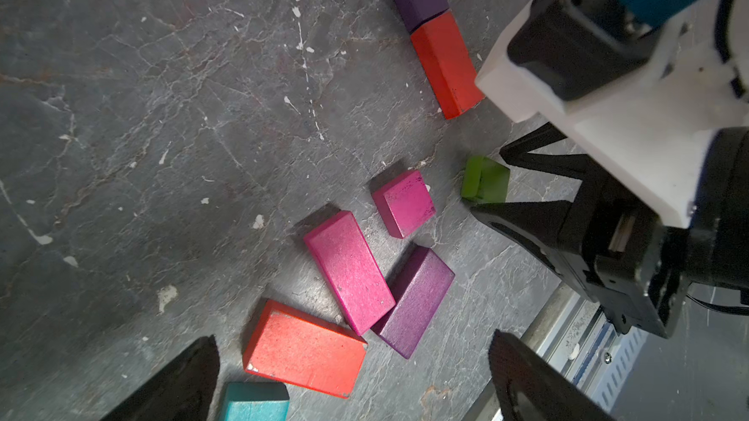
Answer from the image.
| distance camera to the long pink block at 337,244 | 6.1 inches |
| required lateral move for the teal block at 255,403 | Left |
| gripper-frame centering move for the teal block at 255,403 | 1.9 inches to the left, 2.3 inches down |
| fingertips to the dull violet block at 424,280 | 3.8 inches |
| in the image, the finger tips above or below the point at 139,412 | Above |
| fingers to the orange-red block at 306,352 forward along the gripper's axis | 1.4 inches |
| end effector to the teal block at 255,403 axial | 0.7 inches |
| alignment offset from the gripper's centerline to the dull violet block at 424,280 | 1.8 inches to the right, 1.6 inches down |
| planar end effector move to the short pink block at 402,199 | 1.1 inches to the right, 0.3 inches up |
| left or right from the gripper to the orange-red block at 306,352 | Left |
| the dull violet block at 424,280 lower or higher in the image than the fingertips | Higher |
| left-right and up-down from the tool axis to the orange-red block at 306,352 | 1.0 inches to the left, 1.9 inches down |
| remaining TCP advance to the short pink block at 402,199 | 3.6 inches |
